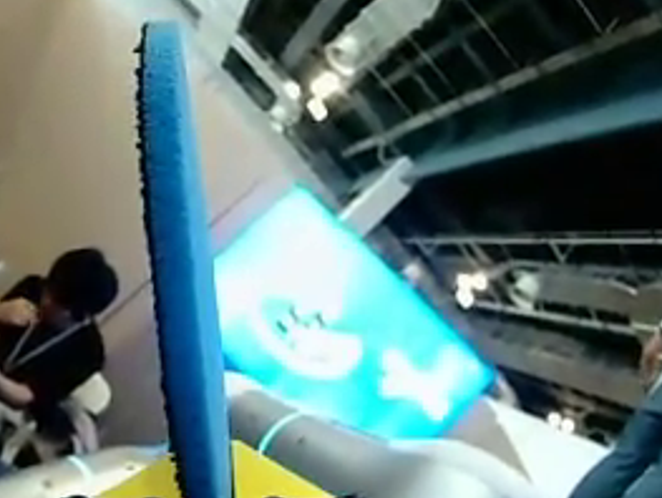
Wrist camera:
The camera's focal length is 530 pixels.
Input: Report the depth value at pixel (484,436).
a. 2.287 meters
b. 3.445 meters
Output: a
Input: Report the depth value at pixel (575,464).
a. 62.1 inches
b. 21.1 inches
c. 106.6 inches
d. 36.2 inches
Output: c
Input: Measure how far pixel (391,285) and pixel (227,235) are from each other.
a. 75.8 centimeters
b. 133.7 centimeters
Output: a
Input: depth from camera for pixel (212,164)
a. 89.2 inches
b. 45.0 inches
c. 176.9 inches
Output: a
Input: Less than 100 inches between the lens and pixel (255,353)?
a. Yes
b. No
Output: a
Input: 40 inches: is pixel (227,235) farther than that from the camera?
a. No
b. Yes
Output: b
